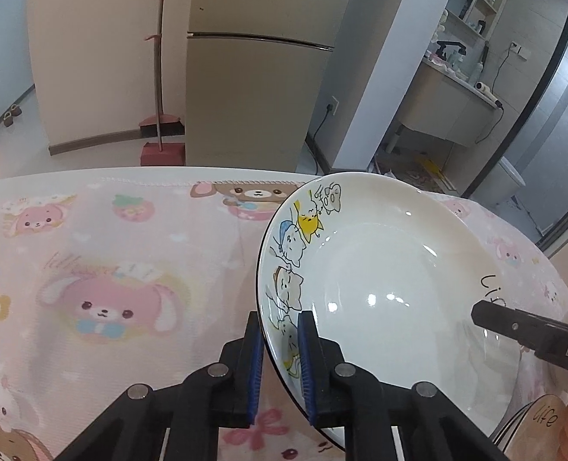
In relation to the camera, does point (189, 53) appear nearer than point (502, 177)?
Yes

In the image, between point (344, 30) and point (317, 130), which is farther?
point (317, 130)

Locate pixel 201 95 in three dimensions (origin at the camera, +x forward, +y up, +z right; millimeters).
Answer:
(836, 489, -291)

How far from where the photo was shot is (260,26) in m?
0.682

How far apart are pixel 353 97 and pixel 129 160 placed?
46.37 inches

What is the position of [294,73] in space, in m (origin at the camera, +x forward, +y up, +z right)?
(0.854, 0.580, 0.040)

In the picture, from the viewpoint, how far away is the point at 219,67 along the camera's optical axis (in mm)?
763

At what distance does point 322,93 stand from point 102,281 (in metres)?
1.566

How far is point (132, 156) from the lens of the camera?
1.218 metres

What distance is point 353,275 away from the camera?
0.168 m

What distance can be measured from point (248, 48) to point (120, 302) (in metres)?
0.897

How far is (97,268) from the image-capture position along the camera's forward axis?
5.07 inches

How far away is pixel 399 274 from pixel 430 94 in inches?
53.88

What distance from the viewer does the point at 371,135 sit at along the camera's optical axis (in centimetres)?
129.0

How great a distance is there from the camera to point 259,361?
90 mm

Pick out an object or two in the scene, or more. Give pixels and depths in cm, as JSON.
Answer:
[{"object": "beige refrigerator", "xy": [254, 67], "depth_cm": 79.9}, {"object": "red broom", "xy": [160, 88], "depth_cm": 94.9}, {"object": "cartoon-cat plate", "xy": [389, 286], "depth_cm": 16.9}, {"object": "pink cartoon tablecloth", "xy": [78, 261], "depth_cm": 12.7}]

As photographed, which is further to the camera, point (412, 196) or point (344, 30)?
point (344, 30)

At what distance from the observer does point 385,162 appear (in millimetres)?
1751
